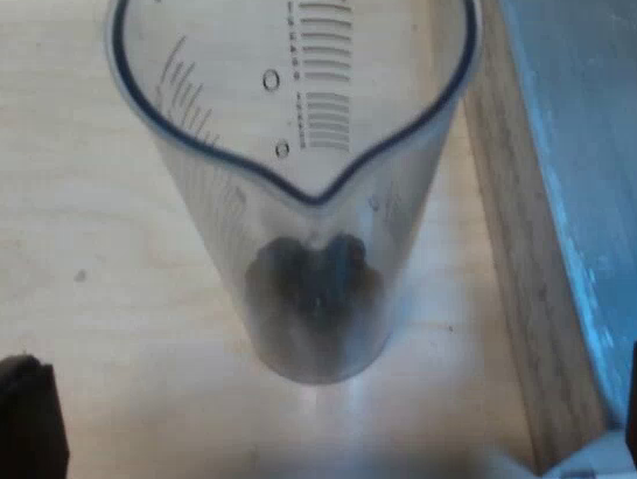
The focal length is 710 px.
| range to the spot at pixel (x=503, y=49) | 7.3 inches |
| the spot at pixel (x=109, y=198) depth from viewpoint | 8.6 inches |
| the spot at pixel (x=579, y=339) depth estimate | 5.7 inches |
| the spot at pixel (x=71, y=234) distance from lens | 8.4 inches |
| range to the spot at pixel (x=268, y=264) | 4.5 inches |
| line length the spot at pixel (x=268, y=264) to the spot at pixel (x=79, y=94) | 6.0 inches |
